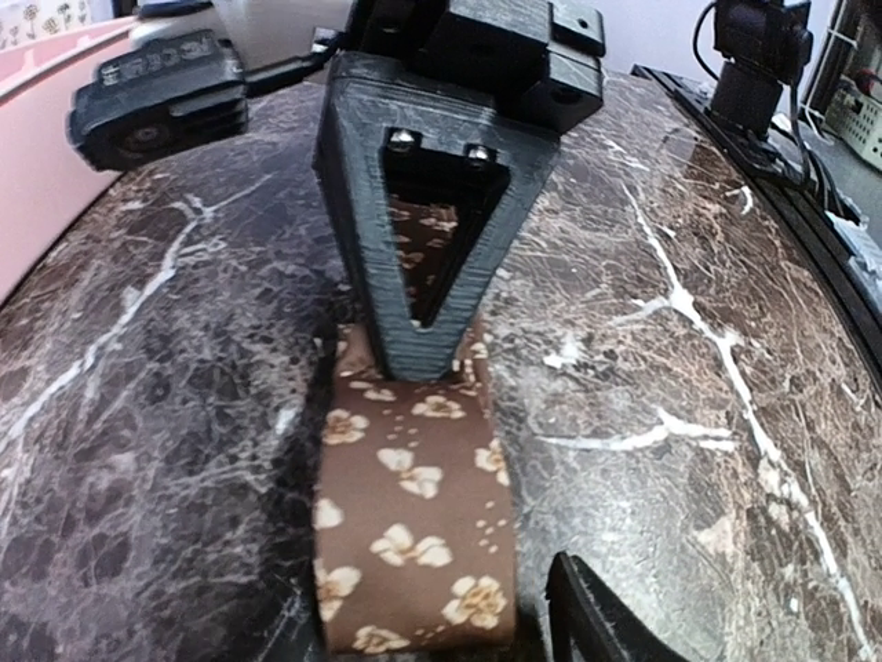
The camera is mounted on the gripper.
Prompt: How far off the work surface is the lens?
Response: Approximately 11.6 cm

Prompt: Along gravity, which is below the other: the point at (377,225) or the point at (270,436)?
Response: The point at (270,436)

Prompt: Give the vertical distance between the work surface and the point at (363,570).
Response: Approximately 3.3 cm

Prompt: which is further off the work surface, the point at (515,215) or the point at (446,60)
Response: The point at (446,60)

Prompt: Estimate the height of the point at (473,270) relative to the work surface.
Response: Approximately 3.6 cm

